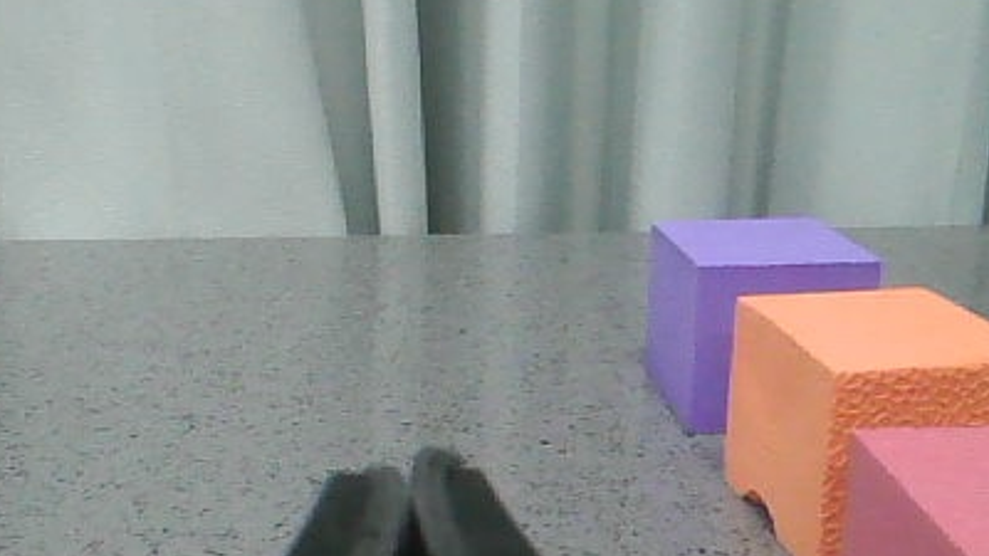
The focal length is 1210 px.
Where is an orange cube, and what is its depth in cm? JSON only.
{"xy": [831, 362], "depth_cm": 31.1}
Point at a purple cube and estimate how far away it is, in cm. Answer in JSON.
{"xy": [710, 263], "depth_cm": 39.8}
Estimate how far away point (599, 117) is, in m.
0.69
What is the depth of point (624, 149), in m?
0.69
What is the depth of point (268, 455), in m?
0.40
